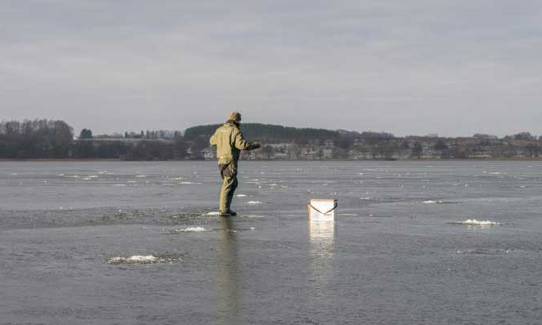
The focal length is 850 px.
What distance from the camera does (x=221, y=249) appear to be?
12045 mm

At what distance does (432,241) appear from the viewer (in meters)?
13.3

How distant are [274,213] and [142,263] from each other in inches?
368

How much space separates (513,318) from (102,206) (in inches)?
658

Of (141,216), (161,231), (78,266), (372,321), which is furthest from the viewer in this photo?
(141,216)

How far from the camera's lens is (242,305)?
309 inches

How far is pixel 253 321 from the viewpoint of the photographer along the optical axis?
7192mm

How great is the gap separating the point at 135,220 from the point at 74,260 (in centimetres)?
639

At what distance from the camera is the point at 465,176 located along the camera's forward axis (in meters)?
61.7

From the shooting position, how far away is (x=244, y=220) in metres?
17.4

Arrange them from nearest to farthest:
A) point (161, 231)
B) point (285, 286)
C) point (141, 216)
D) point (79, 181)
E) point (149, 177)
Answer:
point (285, 286), point (161, 231), point (141, 216), point (79, 181), point (149, 177)

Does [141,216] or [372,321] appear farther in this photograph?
[141,216]

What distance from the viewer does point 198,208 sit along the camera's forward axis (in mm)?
21385

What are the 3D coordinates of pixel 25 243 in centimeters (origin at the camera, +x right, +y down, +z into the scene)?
(-376, 125, 1295)

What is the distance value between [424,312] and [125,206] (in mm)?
15606

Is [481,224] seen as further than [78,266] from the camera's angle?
Yes

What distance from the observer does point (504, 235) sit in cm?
1428

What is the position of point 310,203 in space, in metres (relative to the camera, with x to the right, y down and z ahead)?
(0.82, 0.84, 17.33)

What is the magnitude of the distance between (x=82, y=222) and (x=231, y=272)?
25.8 feet

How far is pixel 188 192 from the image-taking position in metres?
31.8

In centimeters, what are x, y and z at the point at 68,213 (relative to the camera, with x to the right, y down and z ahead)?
(-472, 118, 1968)

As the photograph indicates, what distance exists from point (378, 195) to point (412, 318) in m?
22.2

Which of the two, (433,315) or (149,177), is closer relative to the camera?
(433,315)
